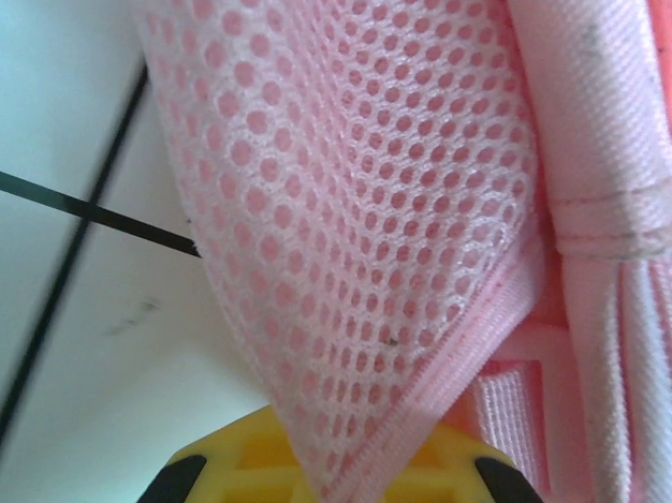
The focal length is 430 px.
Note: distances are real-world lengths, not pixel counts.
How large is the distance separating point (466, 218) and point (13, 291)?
95 mm

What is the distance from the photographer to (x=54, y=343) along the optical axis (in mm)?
95

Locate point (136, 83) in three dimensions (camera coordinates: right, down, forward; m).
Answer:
(-0.053, -0.045, 0.111)

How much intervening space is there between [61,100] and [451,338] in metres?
0.104

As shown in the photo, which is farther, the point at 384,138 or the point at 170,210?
the point at 170,210

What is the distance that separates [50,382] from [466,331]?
91 millimetres

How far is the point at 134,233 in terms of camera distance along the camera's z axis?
4.22 inches

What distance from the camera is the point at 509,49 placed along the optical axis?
0.210 ft

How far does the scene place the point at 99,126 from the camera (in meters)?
0.105

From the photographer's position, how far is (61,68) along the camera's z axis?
102 mm

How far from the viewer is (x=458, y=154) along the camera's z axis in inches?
2.54

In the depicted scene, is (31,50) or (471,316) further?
(31,50)

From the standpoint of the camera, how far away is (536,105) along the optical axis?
0.203 feet

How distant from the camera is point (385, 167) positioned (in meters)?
0.066

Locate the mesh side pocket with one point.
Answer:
(358, 241)

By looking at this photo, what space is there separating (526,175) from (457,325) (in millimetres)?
24

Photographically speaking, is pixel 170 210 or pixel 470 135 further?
pixel 170 210

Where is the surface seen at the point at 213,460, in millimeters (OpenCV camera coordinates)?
(-18, 31, 63)
